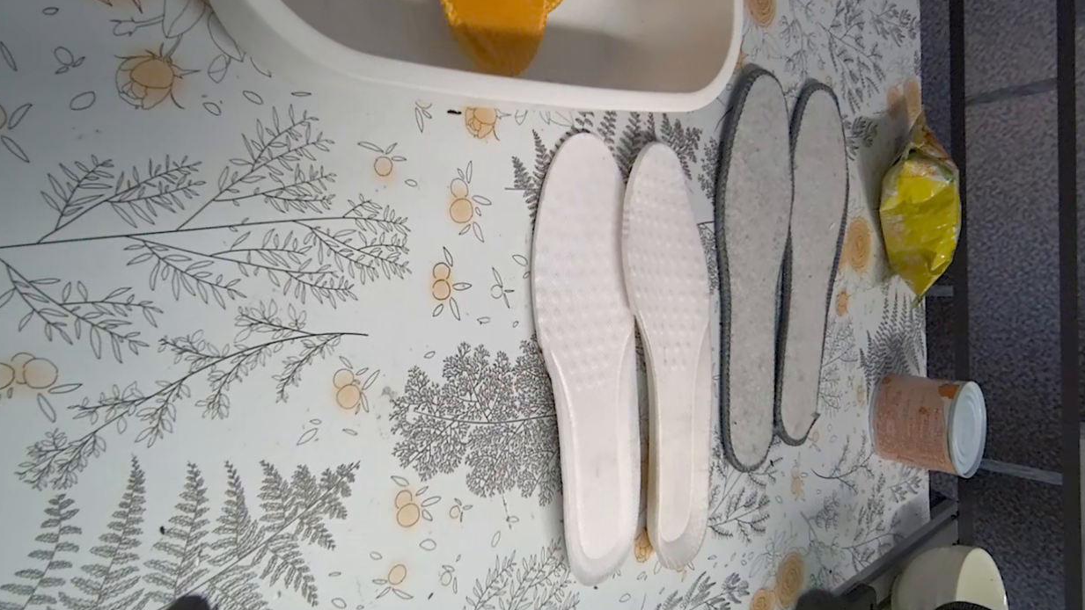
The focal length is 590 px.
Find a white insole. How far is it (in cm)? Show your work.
Position in the image: (583, 321)
Edges: (569, 138), (602, 579)
Apparent size = √((602 − 569)² + (579 − 138)²) = 442 px
Actual size ≈ 22.6 cm
Distance from the camera = focal length × actual size ÷ apparent size = 590 × 22.6 ÷ 442 = 30.2 cm
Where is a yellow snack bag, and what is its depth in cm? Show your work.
Position in the image: (918, 189)
Edges: (913, 125), (925, 293)
Apparent size = √((925 − 913)² + (293 − 125)²) = 168 px
Actual size ≈ 13.6 cm
Distance from the camera = focal length × actual size ÷ apparent size = 590 × 13.6 ÷ 168 = 47.8 cm
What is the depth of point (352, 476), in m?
0.251
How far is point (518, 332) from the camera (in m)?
0.300
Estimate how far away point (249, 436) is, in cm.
22.8
